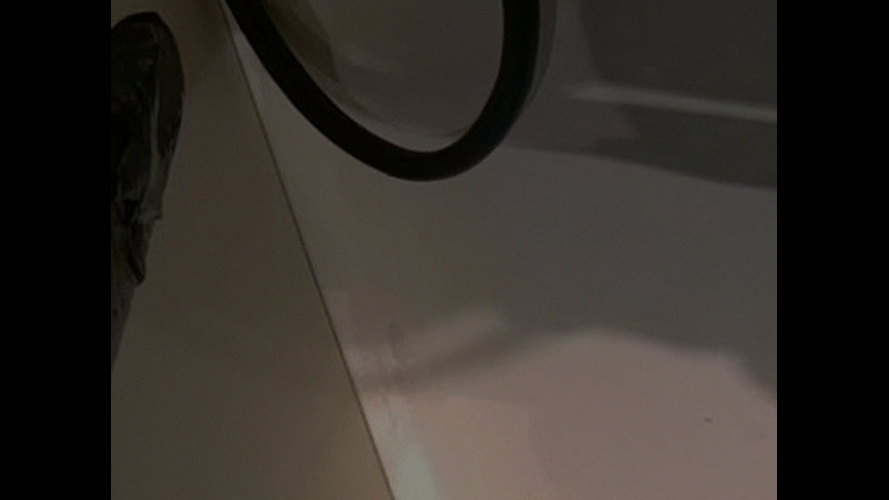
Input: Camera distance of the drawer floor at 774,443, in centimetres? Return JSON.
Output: {"estimate_cm": 20.4}
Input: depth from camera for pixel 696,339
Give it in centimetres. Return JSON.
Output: {"estimate_cm": 19.3}
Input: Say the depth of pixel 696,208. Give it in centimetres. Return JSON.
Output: {"estimate_cm": 17.6}
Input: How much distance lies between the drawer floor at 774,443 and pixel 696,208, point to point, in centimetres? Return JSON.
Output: {"estimate_cm": 5.4}
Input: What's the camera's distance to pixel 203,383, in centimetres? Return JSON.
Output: {"estimate_cm": 17.4}
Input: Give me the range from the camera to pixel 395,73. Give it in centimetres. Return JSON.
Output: {"estimate_cm": 17.5}
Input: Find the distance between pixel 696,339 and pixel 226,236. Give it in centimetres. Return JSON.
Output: {"estimate_cm": 8.1}
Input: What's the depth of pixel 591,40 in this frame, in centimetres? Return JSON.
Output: {"estimate_cm": 16.2}
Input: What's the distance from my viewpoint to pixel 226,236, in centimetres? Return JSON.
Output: {"estimate_cm": 17.9}
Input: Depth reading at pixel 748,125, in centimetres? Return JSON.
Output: {"estimate_cm": 16.4}
